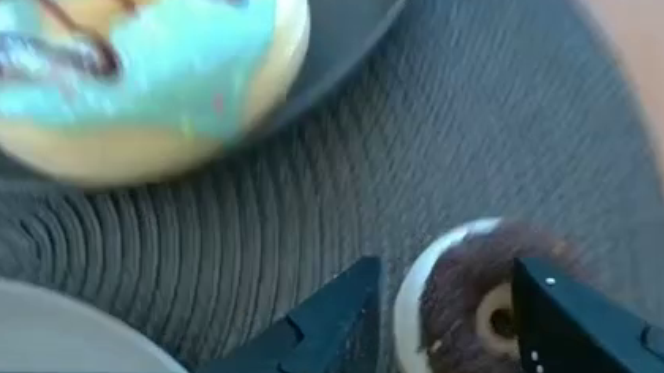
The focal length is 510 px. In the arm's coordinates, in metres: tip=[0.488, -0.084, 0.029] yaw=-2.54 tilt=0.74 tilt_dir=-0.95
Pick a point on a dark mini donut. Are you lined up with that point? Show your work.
Dark mini donut: pixel (470, 339)
Where the gripper would land if lowered vertically: (437, 287)
Error right in the image: about 0.006 m
Error up in the image: about -0.012 m
Image right, in the arm's axes = (cos(yaw), sin(yaw)) = (cos(-2.54), sin(-2.54)) = (-0.824, -0.566)
Image up, in the arm's axes = (-sin(yaw), cos(yaw)) = (0.566, -0.824)
Move = error right * image right + error up * image up = 0.006 * (-0.824, -0.566) + (-0.012) * (0.566, -0.824) = (-0.012, 0.006) m
Target = tip + move = (0.488, -0.084) + (-0.012, 0.006) = (0.476, -0.078) m
Distance to move = sqrt((-0.012)^2 + 0.006^2) = 0.013 m
Lined up (within 0.02 m)? 0.013 < 0.02, so yes
